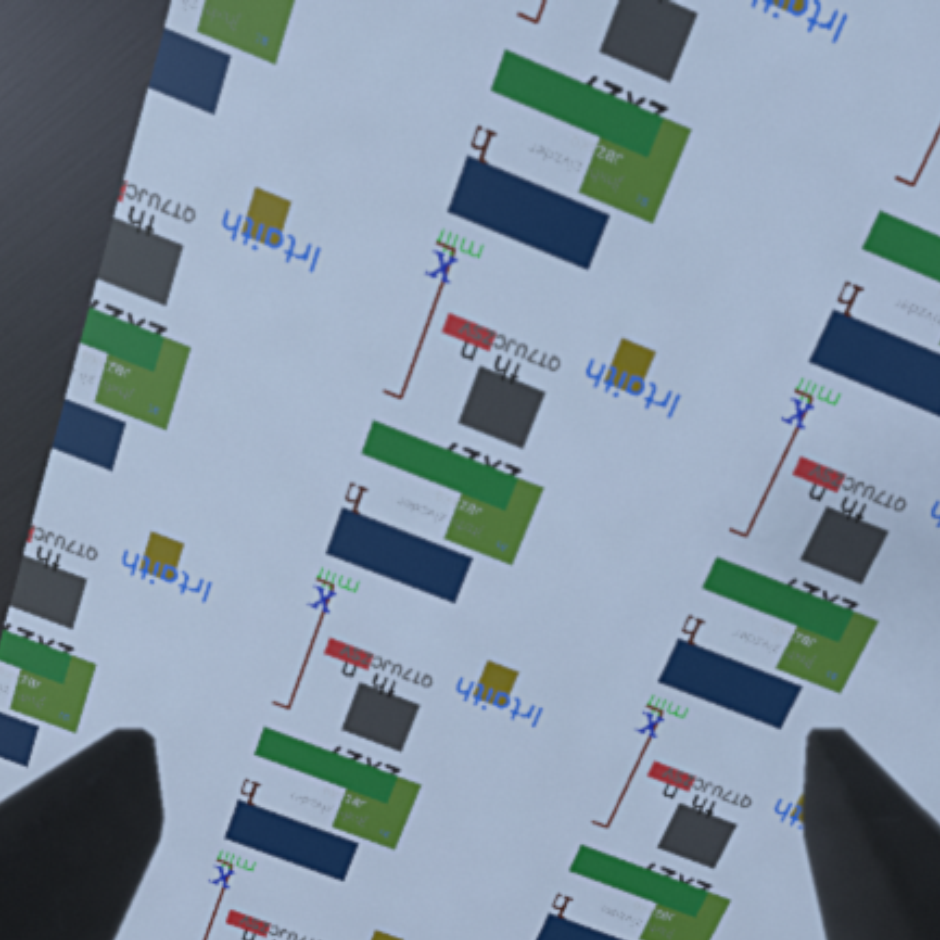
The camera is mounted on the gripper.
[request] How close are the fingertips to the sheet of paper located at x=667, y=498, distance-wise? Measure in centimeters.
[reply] 9.2 centimeters away.
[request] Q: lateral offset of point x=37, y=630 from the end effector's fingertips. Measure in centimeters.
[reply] Roughly 8.2 centimeters left.
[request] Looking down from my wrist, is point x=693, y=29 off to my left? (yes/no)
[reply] no
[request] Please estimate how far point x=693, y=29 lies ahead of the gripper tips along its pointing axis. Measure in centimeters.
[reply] Approx. 8.8 centimeters.
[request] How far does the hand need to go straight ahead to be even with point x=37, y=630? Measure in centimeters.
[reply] About 9.4 centimeters.
